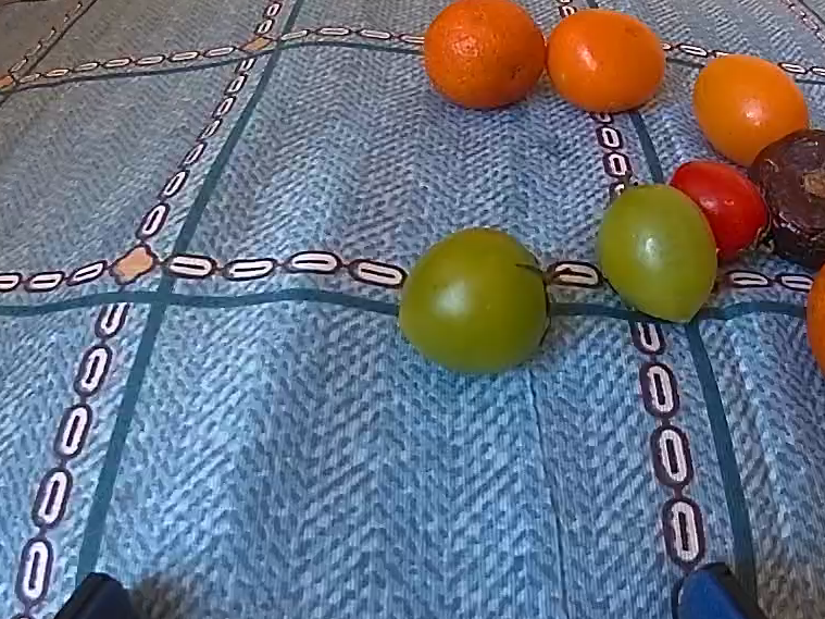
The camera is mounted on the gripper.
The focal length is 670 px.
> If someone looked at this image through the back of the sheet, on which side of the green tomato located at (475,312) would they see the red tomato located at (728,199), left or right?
left
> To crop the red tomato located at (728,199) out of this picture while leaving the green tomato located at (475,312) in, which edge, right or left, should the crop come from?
right
